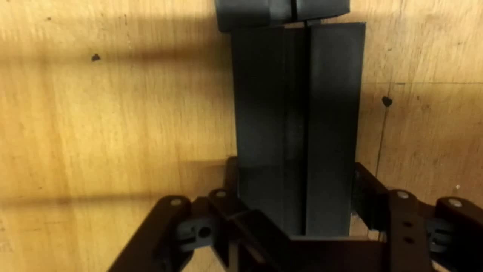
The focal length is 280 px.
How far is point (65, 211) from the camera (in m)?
0.17
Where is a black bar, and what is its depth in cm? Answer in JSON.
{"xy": [336, 39], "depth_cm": 12.5}
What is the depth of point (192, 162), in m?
0.17
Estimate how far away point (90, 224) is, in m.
0.18
